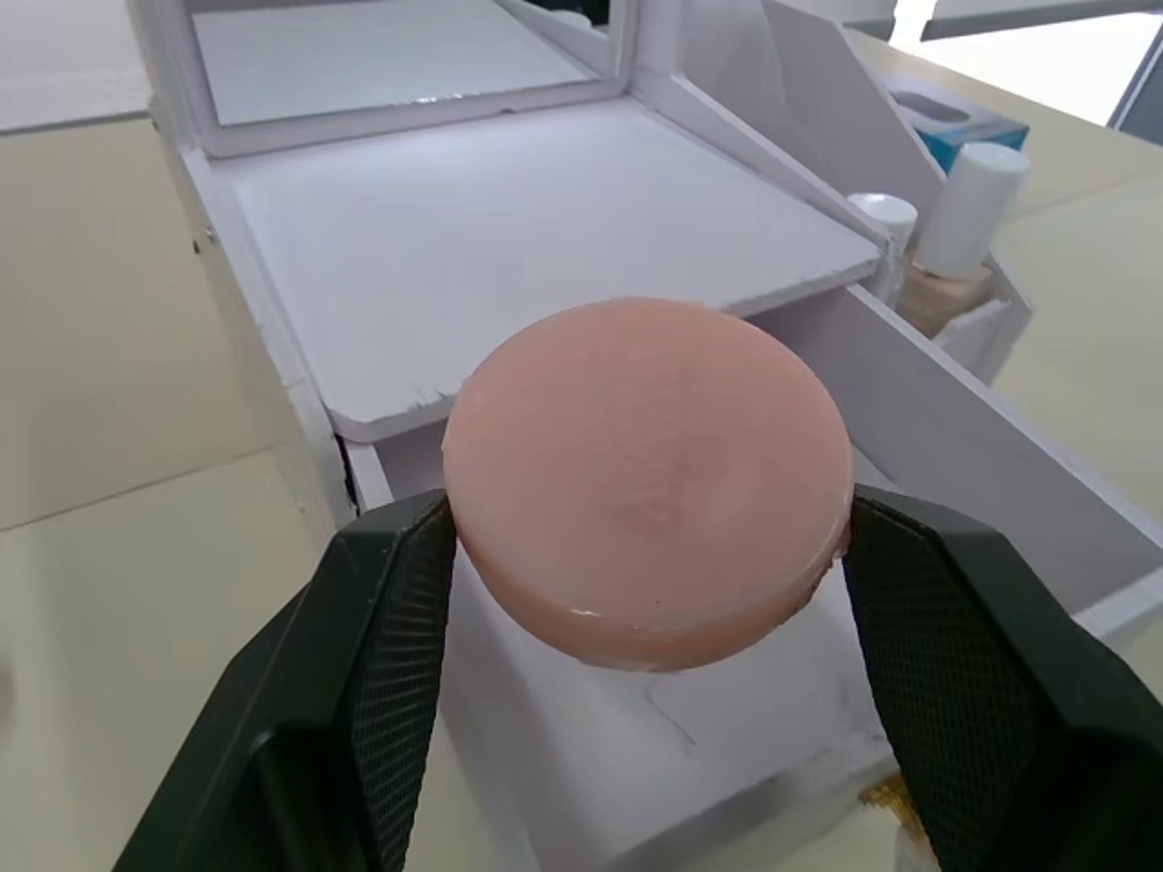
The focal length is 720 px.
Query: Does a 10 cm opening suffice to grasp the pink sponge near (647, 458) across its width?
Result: Yep.
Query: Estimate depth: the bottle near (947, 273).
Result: Looks like 26.9 cm.
